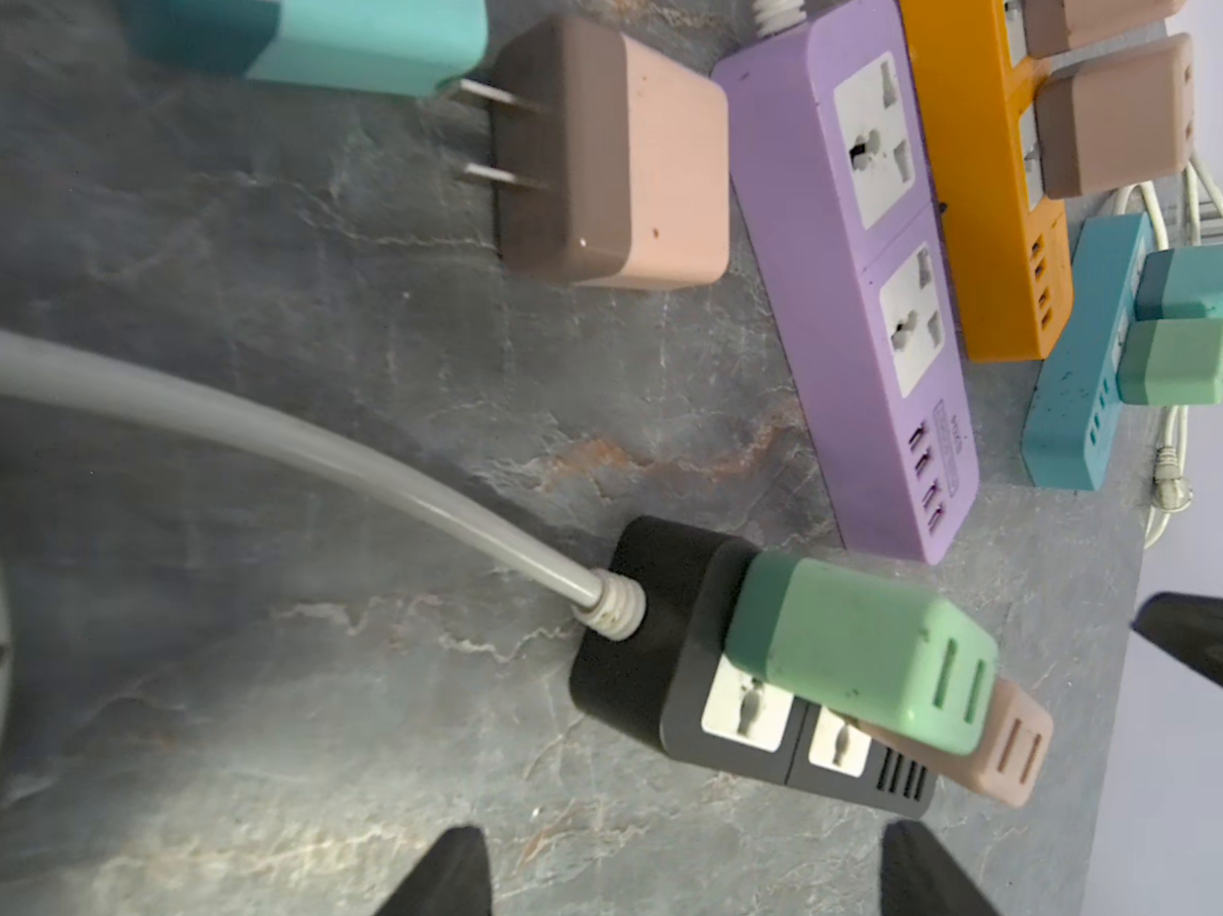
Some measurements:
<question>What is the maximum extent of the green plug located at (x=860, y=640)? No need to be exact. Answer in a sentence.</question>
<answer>Measured end to end, the green plug located at (x=860, y=640) is approximately 0.06 meters.</answer>
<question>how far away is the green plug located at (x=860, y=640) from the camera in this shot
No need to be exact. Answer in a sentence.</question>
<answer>The green plug located at (x=860, y=640) has a depth from the camera of 0.13 meters.</answer>
